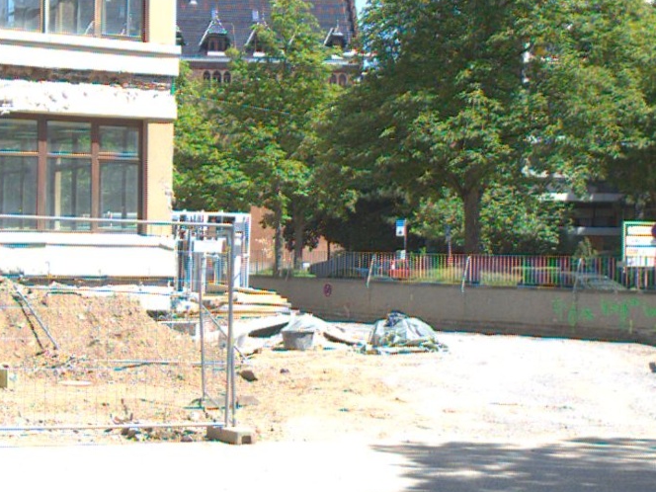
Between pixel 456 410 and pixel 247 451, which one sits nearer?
pixel 247 451

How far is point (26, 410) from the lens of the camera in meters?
16.6

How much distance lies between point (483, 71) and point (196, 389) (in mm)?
27255

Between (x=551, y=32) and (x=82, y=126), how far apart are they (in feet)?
51.7

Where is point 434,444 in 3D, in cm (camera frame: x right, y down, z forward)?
(100, 180, 1536)

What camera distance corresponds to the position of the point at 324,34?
189ft

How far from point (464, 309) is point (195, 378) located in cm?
2120

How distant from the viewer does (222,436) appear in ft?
49.9

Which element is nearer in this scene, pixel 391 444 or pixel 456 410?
pixel 391 444

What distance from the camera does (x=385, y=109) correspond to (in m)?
46.9

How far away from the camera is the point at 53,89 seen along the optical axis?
35249 millimetres

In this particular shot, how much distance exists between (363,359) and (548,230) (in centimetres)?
5287

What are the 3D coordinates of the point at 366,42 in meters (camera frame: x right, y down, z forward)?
(1.16, -6.13, 51.05)

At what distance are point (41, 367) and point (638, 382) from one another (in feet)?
29.0

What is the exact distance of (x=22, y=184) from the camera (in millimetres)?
43163

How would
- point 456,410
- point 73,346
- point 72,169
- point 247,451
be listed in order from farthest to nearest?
point 72,169
point 73,346
point 456,410
point 247,451

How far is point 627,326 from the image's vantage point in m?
37.7

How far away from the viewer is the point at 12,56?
3462 cm

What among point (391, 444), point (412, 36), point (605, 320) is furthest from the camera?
point (412, 36)

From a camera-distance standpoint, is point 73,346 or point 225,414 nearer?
point 225,414

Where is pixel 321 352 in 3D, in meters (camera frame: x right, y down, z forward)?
(-0.12, 1.89, 29.81)

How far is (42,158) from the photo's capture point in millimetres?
35328

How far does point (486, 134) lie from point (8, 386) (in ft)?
90.8
